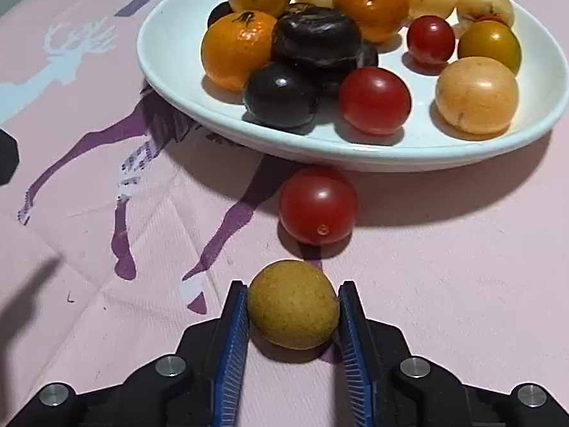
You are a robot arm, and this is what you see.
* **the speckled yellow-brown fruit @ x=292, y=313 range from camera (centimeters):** 11.0
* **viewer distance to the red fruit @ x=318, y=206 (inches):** 5.3
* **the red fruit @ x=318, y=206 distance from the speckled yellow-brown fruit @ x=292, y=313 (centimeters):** 4.0
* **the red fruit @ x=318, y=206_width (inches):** 1.1
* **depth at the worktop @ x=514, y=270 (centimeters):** 13.6
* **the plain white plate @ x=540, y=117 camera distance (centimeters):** 14.7
